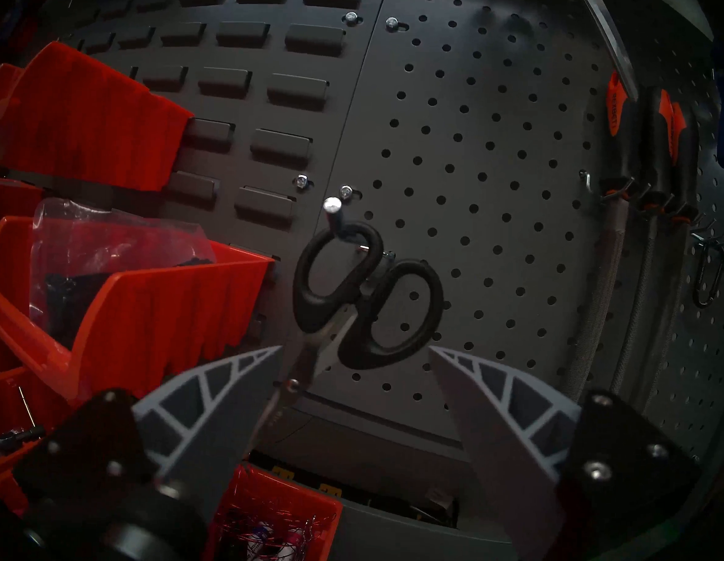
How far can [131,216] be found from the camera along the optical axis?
0.163 metres

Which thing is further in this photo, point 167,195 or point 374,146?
point 167,195

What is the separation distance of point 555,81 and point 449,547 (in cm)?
38.1

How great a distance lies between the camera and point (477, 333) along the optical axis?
0.742 ft

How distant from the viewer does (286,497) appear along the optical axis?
21.5 cm

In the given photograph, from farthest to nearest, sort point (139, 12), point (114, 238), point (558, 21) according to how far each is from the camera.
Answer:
point (139, 12) → point (558, 21) → point (114, 238)

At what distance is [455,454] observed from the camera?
0.235 metres

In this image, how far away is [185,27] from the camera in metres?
0.235

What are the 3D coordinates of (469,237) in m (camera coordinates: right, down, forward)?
(0.082, -0.032, 0.223)

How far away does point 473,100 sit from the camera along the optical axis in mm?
216

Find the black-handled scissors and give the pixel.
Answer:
(367, 295)

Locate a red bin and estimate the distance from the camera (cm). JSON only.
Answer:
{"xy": [130, 299], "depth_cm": 10.4}

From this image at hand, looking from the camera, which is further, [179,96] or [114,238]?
[179,96]

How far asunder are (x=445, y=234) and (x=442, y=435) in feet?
0.523

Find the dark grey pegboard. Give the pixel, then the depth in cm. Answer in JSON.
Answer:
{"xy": [478, 159], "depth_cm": 21.8}

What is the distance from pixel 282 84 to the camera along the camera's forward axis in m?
0.229

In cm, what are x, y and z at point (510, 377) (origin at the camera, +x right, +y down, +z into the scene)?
(4.3, 2.8, 8.4)

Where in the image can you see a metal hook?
[332,210]

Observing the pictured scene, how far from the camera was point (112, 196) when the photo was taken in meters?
0.258

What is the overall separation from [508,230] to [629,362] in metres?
0.147

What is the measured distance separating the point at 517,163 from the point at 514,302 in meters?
0.106
